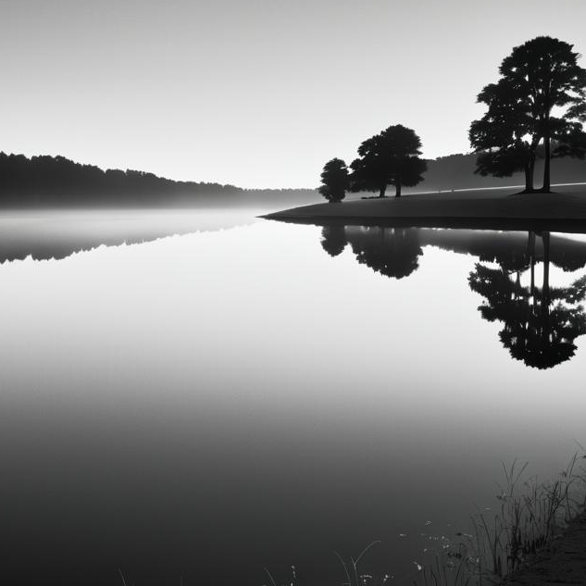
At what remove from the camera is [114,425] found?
8.89 meters

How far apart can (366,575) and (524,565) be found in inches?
45.1

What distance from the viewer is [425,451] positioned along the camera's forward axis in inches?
314

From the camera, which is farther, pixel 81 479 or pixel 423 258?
pixel 423 258

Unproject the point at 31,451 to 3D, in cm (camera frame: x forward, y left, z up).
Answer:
(786, 311, -188)

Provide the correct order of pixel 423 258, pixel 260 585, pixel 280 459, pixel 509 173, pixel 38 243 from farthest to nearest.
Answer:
pixel 509 173
pixel 38 243
pixel 423 258
pixel 280 459
pixel 260 585

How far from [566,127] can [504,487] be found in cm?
5628

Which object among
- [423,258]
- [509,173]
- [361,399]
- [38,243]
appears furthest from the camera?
[509,173]

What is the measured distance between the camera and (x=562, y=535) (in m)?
5.53

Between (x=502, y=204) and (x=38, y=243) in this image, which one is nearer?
(x=38, y=243)

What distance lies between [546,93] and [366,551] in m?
59.0

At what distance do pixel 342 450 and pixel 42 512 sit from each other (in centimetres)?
342

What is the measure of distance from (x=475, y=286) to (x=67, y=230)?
59.7 m

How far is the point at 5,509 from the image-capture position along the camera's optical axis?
6273 millimetres

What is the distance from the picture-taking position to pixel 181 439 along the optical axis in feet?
27.5

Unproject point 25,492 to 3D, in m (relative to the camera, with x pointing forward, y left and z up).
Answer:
(6.65, 2.69, -2.00)

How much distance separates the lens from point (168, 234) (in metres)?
67.8

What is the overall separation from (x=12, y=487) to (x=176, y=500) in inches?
68.8

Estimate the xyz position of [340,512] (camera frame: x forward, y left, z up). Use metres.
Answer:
(6.36, -0.42, -2.00)

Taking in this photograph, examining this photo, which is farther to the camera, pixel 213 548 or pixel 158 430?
pixel 158 430

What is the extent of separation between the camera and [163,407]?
31.4ft

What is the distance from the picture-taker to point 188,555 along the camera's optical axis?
5.53 m

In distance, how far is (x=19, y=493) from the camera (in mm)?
6626
